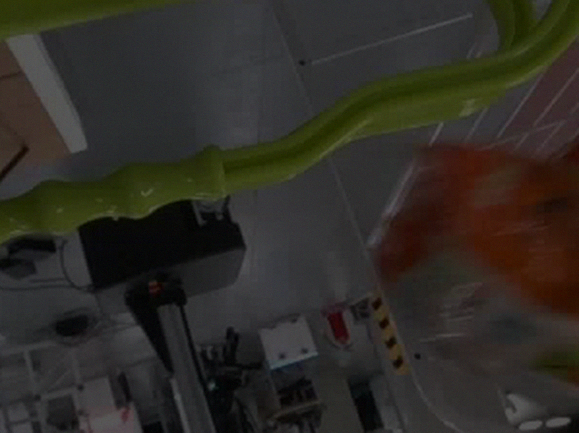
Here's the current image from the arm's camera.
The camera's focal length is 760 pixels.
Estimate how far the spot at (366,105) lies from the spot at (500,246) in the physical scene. 8.1 centimetres
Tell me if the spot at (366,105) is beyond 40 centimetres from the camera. no
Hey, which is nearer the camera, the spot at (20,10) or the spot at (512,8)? the spot at (512,8)
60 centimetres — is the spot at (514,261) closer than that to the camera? yes
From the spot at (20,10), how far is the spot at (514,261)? 25.9 centimetres
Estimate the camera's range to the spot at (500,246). 27.4 centimetres
